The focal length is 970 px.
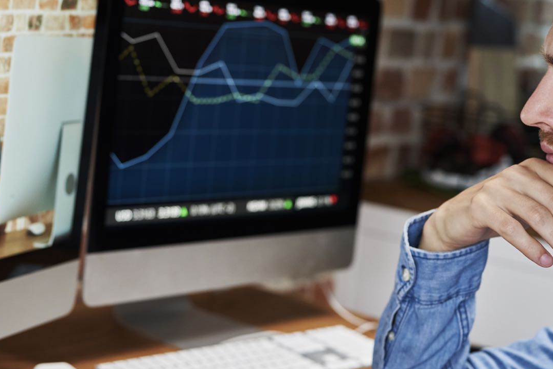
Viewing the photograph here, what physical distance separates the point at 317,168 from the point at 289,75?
17 centimetres

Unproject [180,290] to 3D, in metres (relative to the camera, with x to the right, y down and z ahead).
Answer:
(-0.14, 0.16, 1.42)

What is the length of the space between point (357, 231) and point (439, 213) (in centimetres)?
99

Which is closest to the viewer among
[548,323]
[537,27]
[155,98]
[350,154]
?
[155,98]

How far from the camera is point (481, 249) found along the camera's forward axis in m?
1.16

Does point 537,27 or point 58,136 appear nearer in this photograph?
point 58,136

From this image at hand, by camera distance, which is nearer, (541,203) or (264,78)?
(541,203)

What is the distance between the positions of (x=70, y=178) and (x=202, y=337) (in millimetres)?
355

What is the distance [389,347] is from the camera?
3.89 feet

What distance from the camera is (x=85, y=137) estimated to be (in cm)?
125

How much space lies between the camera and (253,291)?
5.84 feet

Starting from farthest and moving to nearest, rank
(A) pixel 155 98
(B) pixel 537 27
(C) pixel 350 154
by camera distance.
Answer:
(B) pixel 537 27
(C) pixel 350 154
(A) pixel 155 98

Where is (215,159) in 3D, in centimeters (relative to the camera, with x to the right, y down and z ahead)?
(-9, -4, 142)

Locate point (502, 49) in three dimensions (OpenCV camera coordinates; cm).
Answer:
(64, -38, 272)

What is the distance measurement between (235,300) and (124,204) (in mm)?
436

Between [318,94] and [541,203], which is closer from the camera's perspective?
[541,203]

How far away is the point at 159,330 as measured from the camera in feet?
4.83

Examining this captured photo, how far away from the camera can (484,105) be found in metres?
2.58

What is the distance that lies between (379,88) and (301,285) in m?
0.52

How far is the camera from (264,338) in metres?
1.48

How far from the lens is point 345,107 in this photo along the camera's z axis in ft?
5.26

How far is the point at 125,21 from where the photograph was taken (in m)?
1.27

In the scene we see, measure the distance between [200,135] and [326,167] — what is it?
0.28 metres
